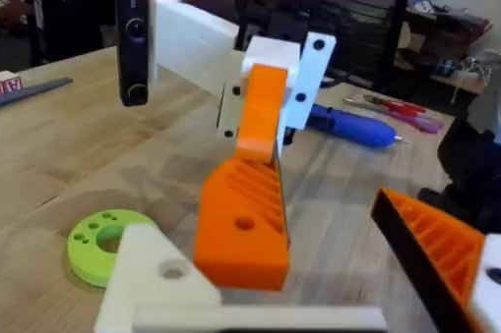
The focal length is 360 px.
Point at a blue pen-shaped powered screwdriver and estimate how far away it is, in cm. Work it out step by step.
Pixel: (352, 124)
Opposite edges: (348, 139), (356, 114)
Size in the image = √((356 − 348)² + (139 − 114)²) = 26 px
Physical size ≈ 4.6 cm
Depth = focal length × physical size ÷ size in the image = 360 × 4.6 ÷ 26 = 63.7 cm
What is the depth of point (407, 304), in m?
0.36
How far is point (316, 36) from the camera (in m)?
0.23
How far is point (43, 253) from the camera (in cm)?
34.2
